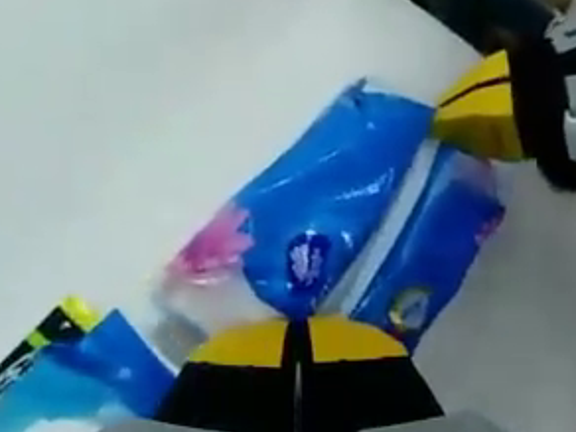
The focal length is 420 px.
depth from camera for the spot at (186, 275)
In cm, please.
12.8 cm.
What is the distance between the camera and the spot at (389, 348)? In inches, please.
3.7 in.
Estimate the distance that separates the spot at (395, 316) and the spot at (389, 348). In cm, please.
4.4 cm.
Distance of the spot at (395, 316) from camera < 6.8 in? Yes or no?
Yes.
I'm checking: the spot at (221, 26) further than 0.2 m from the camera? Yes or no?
Yes.
